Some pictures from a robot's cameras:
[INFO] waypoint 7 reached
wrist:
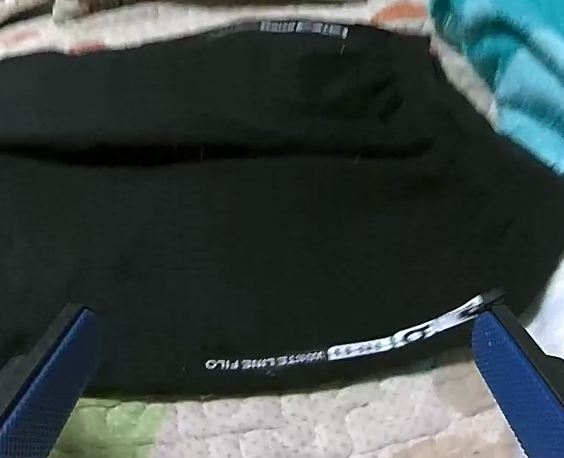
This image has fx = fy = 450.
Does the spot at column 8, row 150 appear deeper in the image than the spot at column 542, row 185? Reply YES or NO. YES
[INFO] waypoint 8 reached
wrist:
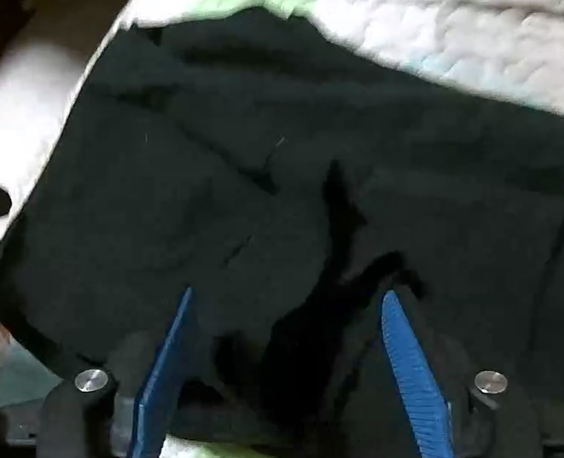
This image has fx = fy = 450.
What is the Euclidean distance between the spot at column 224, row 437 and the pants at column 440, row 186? 0.132 meters
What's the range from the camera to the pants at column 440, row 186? 0.178 meters
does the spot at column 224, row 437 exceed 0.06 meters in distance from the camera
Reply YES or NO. YES
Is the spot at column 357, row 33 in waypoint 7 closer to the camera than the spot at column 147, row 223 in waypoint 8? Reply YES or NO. NO
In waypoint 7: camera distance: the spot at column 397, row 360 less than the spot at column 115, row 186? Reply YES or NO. YES
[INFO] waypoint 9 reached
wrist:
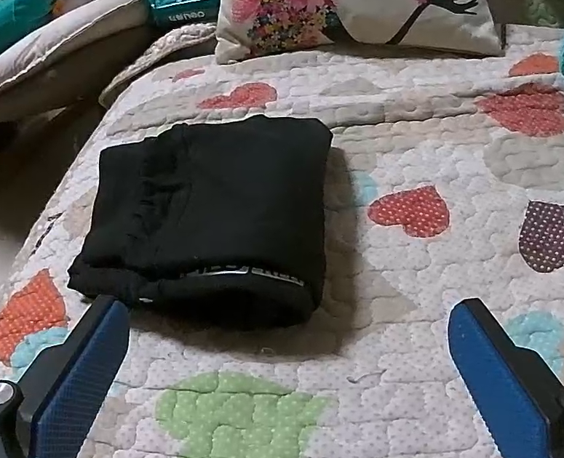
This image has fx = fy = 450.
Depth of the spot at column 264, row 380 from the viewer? 0.253 meters
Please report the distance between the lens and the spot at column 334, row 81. 0.491 meters
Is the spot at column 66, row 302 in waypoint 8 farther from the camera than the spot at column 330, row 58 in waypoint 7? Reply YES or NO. NO
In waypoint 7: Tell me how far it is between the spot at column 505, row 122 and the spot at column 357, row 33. 0.154 meters
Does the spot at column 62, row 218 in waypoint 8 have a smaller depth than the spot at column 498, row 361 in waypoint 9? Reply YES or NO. NO
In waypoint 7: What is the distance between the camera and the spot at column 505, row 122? 0.282 meters
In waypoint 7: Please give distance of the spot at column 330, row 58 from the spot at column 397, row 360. 0.237 meters
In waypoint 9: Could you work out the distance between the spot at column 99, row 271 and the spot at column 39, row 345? 0.082 meters
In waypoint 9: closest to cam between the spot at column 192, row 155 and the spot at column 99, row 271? the spot at column 99, row 271
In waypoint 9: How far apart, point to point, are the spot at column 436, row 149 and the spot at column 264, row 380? 0.255 meters
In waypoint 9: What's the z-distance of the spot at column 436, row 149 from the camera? 0.384 meters
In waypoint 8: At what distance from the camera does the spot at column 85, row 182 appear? 0.216 meters
